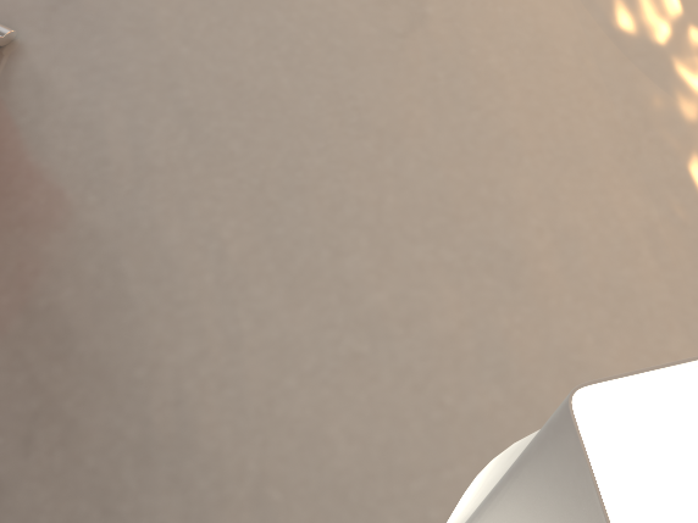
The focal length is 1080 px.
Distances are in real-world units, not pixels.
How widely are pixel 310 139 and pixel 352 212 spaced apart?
24cm

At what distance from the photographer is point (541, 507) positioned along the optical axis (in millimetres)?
635

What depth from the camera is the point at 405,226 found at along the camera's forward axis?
2.65 metres

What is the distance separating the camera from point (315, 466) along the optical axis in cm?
238

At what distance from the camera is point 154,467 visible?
2.37 m

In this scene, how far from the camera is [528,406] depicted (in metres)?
2.45

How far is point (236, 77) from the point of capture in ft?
9.32

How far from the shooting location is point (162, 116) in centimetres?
278

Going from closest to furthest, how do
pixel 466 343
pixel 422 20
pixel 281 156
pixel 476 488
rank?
pixel 476 488
pixel 466 343
pixel 281 156
pixel 422 20

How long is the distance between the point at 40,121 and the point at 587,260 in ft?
4.58

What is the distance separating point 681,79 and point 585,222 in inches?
21.7

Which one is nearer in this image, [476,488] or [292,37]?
[476,488]

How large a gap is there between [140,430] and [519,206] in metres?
1.05

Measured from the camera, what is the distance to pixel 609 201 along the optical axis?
8.86 ft

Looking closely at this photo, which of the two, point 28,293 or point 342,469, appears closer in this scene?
point 342,469

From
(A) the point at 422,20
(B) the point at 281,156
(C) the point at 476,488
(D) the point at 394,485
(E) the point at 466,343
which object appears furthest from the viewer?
(A) the point at 422,20

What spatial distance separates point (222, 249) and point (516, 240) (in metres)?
0.71

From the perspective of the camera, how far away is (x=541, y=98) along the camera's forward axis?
9.32 feet

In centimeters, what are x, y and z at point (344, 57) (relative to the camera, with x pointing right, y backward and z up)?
(-1, -288, 54)

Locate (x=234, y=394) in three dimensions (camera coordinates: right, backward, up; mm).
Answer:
(-252, -2451, -296)

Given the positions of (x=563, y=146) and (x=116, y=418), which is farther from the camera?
(x=563, y=146)

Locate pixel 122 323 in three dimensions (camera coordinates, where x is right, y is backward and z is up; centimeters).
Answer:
(-51, -252, -14)

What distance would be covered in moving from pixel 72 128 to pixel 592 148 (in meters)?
1.32
